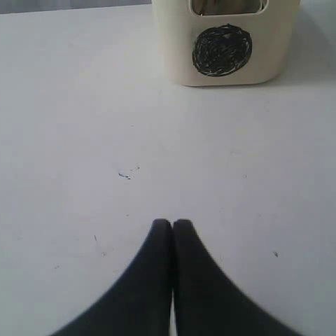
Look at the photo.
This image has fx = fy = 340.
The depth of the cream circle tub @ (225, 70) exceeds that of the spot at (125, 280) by 296 mm.
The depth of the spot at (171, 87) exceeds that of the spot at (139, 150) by 79 mm.
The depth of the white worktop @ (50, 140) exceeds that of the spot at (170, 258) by 256 mm.
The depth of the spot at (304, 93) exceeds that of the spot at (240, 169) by 82 mm.
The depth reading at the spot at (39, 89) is 419 mm.
